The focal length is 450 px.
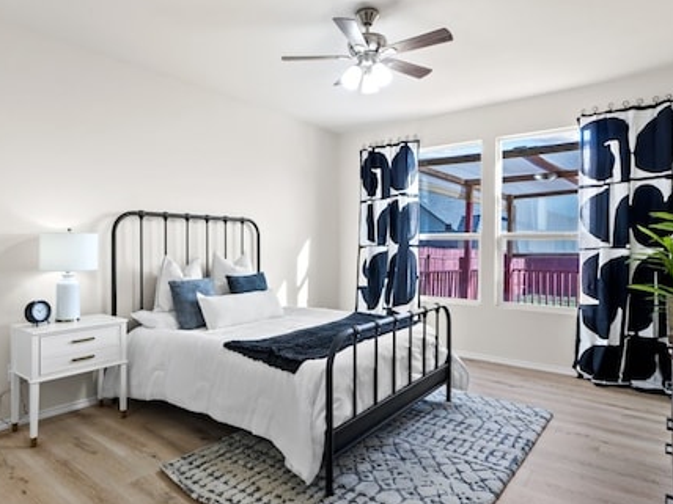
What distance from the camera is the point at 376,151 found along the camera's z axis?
5.41 meters

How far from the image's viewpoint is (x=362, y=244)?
551 centimetres

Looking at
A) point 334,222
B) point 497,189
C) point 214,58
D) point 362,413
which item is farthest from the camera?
point 334,222

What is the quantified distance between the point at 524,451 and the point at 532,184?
9.24 feet

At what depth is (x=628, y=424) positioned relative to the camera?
316 cm

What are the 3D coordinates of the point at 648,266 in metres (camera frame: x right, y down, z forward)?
(2.60, 0.12, 3.80)

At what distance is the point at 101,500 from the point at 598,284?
3.98 m

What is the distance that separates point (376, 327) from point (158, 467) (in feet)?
4.73

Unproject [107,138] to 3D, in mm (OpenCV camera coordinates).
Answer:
(-1794, -889, 3500)

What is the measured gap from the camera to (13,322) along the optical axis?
303cm

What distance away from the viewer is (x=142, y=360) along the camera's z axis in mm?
3227

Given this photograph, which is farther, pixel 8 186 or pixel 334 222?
pixel 334 222

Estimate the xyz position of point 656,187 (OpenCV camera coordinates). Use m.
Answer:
(2.66, -0.54, 3.78)

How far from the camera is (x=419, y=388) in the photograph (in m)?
3.09

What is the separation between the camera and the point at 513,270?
4.71 metres

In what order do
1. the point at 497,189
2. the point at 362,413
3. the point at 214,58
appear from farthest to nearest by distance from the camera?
the point at 497,189
the point at 214,58
the point at 362,413

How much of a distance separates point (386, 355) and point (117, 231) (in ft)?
7.66

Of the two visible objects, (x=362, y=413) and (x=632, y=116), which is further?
(x=632, y=116)

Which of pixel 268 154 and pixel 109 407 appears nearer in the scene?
pixel 109 407

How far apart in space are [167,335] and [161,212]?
1.19 metres

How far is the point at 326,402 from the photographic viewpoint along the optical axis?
2237 mm

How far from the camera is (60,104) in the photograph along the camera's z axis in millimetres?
3230

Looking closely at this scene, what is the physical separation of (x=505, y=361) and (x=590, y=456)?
196 centimetres
